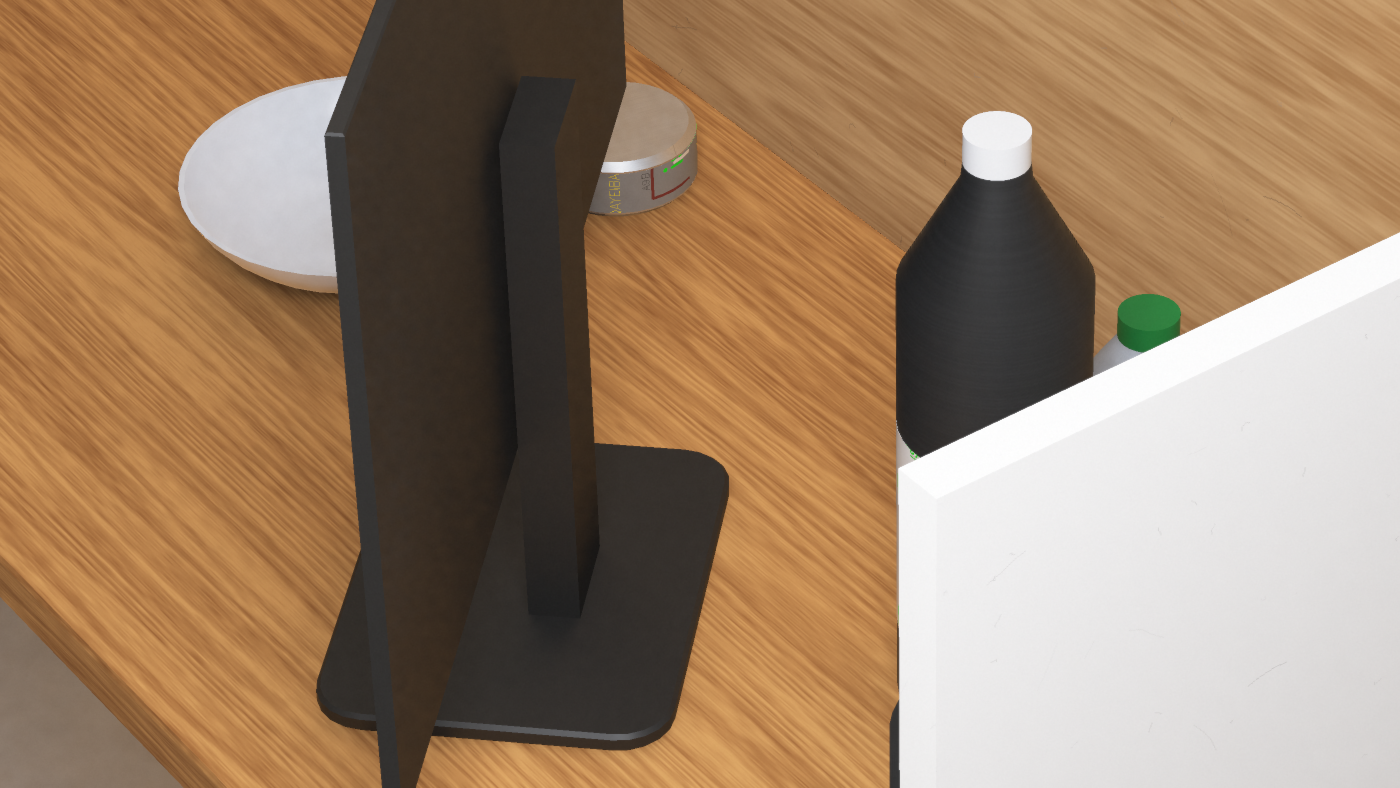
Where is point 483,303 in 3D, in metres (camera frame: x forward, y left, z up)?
(2.166, 0.096, 0.040)

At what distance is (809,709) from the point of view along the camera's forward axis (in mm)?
2285

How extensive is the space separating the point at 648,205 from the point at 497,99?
444 millimetres

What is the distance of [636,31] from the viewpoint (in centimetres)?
322.0

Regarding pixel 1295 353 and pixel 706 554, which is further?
pixel 706 554

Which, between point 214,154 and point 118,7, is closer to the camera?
point 214,154

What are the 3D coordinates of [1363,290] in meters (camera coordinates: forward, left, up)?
(1.660, -0.225, 0.035)

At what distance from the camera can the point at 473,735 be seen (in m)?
2.271

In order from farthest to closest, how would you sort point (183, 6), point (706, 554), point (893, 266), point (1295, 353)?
point (183, 6) → point (893, 266) → point (706, 554) → point (1295, 353)

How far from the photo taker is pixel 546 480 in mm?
2279

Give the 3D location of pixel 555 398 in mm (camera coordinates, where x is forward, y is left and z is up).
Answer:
(2249, 66, -2)

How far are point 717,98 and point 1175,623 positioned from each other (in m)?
1.510

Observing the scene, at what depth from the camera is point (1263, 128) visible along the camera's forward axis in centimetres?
266.7

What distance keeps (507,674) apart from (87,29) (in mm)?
637

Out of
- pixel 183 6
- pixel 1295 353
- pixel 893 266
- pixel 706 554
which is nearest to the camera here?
pixel 1295 353

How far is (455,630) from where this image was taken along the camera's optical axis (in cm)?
215.6

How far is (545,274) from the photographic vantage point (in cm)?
220.7

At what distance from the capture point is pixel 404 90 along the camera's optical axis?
77.29 inches

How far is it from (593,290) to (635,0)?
68.1cm

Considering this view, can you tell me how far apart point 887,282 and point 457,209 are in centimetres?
50.6

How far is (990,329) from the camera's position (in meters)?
2.122

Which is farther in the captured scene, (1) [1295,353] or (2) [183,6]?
(2) [183,6]

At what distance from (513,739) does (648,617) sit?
100 mm
